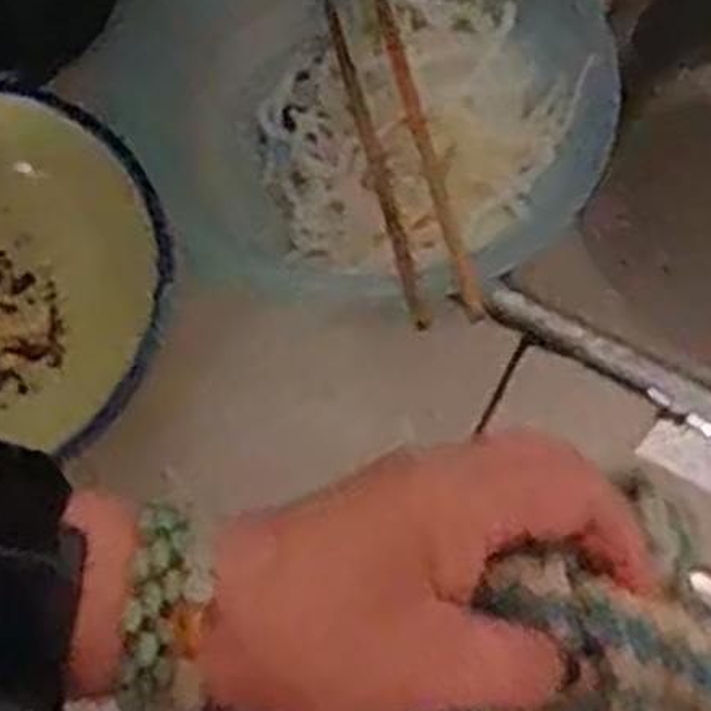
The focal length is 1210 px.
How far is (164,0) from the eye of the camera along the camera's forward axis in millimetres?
611

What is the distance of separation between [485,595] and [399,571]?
0.101ft

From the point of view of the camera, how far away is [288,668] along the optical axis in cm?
30.9

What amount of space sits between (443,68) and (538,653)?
13.98 inches

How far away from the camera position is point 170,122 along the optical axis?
0.621m

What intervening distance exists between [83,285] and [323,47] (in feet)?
0.580

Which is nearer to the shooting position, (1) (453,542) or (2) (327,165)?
(1) (453,542)

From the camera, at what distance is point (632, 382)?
0.585 metres

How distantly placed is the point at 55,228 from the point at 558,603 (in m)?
0.335

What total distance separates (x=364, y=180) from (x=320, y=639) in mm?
321

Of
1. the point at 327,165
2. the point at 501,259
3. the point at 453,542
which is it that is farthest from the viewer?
the point at 327,165

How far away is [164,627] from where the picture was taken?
301 mm

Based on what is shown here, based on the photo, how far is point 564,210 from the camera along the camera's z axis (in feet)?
1.759

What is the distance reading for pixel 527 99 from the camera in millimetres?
594

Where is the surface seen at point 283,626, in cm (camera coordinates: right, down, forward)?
(-1.8, 6.7, 30.9)

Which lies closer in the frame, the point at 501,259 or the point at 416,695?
the point at 416,695

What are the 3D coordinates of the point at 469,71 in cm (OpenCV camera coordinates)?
(5.7, -14.2, 59.8)

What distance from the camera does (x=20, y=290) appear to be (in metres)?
0.562

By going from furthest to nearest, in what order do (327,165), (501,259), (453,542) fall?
1. (327,165)
2. (501,259)
3. (453,542)

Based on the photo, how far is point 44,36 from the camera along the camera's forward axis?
56.6 cm

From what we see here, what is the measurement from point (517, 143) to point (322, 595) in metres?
0.330

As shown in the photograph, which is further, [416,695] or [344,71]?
[344,71]

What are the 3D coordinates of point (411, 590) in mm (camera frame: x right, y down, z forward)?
(14, 59, 312)
